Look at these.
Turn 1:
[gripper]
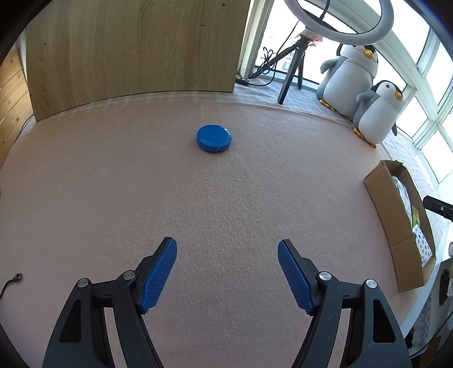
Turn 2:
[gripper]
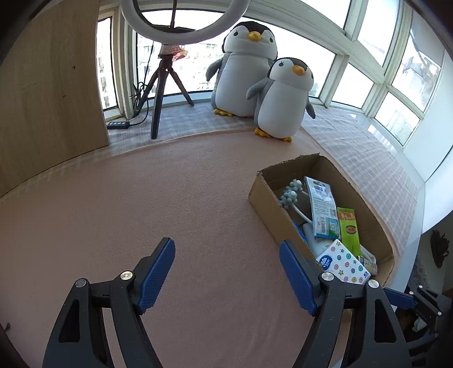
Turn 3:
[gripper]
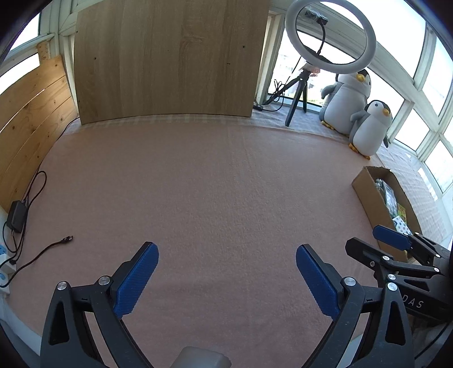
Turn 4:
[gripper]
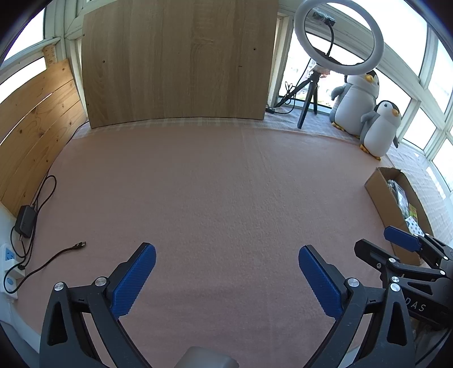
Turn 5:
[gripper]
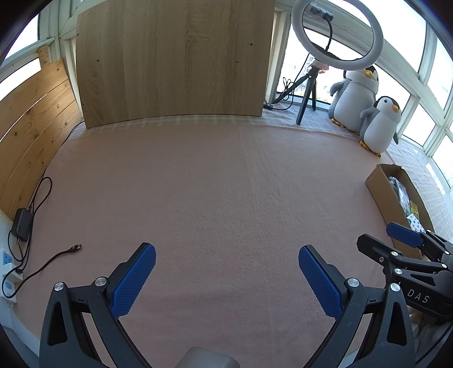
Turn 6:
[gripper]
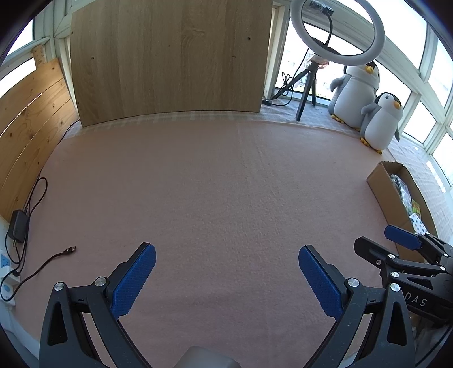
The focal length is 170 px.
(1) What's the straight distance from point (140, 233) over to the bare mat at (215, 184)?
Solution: 141 millimeters
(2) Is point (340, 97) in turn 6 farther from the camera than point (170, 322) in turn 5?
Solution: yes
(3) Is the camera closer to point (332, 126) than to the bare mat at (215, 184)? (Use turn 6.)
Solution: no
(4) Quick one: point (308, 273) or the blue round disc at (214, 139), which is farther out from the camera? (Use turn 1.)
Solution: the blue round disc at (214, 139)
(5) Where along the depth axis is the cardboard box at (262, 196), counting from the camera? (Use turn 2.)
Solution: 245 millimeters
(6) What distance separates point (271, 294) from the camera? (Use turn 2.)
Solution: 201 millimeters
